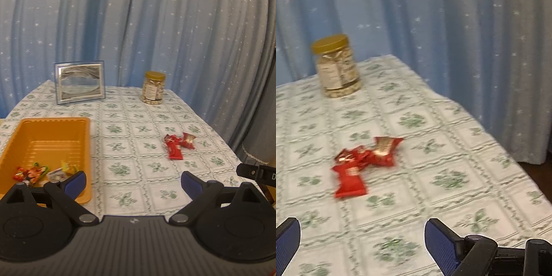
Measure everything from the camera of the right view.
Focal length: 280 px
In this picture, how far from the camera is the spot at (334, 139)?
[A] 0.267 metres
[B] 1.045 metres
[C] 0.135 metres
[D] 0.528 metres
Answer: D
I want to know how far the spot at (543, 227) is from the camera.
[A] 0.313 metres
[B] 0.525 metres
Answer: A
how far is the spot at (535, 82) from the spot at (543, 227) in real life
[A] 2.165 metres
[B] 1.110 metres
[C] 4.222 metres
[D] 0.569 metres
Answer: B
